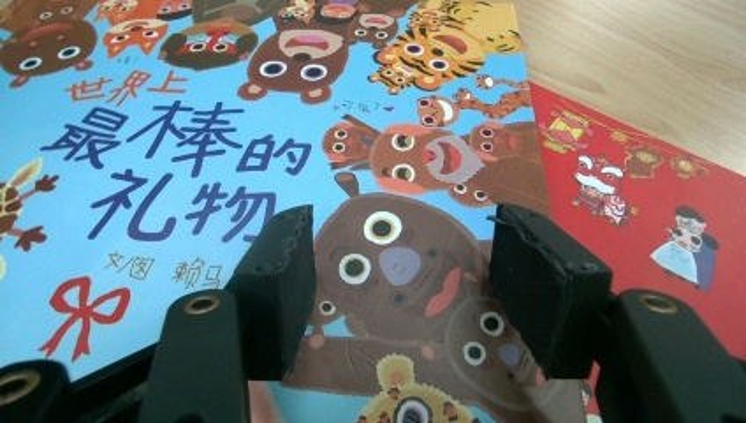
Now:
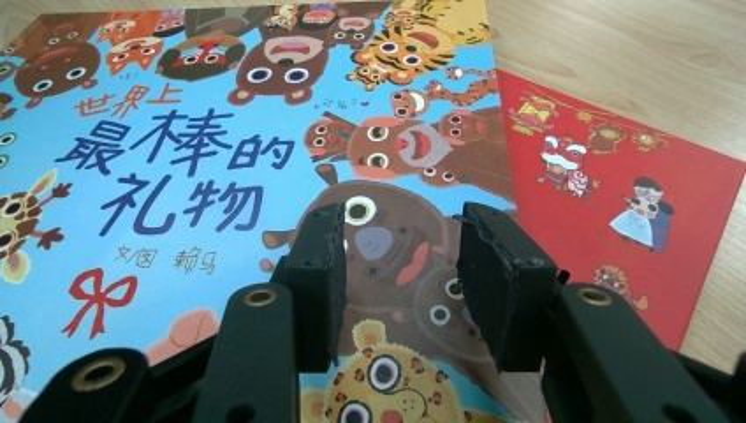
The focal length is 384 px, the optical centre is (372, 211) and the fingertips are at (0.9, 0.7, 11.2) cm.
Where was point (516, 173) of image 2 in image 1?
[550, 195]
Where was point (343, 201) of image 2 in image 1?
[366, 216]
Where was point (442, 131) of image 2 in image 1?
[473, 144]
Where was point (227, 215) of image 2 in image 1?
[235, 224]
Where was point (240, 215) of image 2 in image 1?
[249, 225]
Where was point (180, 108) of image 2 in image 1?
[184, 99]
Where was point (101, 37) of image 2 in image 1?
[98, 16]
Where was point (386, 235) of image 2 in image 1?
[413, 257]
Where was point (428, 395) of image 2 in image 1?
out of view
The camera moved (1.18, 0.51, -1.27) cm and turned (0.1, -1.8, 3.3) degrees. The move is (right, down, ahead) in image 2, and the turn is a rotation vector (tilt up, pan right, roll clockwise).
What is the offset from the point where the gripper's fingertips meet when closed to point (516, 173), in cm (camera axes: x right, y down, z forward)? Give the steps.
In image 1: (550, 195)
Lens distortion: small
Without the rotation = (550, 195) rotated by (-0.1, 1.8, -3.3) degrees = (564, 185)
Parallax in x = 564 - 516 = 48 px
Pixels from centre = 564 - 372 = 192 px
Depth = (focal length × move right - pixels from centre × move ahead) / parallax = (384 × 1.18 - 192 × (-1.27)) / 48 = (453.12 - (-243.84)) / 48 = 696.96 / 48 = 14.5 cm
Right of the camera = (x - centre x) × depth / focal length = (516 - 372) × 14.5 / 384 = 5.4 cm
Down from the camera = (y - centre y) × depth / focal length = (173 - 211) × 14.5 / 384 = -1.4 cm
Offset = (right, down, depth) - fingertips = (5.4, -1.4, 14.5) - (0.9, 0.7, 11.2) = (4.5, -2.1, 3.3) cm
Between the fingers? no
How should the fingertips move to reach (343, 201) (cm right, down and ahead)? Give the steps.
In image 1: (366, 216)
Lens distortion: small
Without the rotation = (366, 216) rotated by (-0.1, 1.8, -3.3) degrees = (378, 217)
Parallax in x = 378 - 343 = 35 px
Pixels from centre = 378 - 372 = 6 px
Depth = (focal length × move right - pixels from centre × move ahead) / parallax = (384 × 1.18 - 6 × (-1.27)) / 35 = (453.12 - (-7.62)) / 35 = 460.74 / 35 = 13.2 cm
Right of the camera = (x - centre x) × depth / focal length = (343 - 372) × 13.2 / 384 = -1.0 cm
Down from the camera = (y - centre y) × depth / focal length = (201 - 211) × 13.2 / 384 = -0.3 cm
Offset = (right, down, depth) - fingertips = (-1.0, -0.3, 13.2) - (0.9, 0.7, 11.2) = (-1.9, -1.0, 2.0) cm
Between the fingers? no
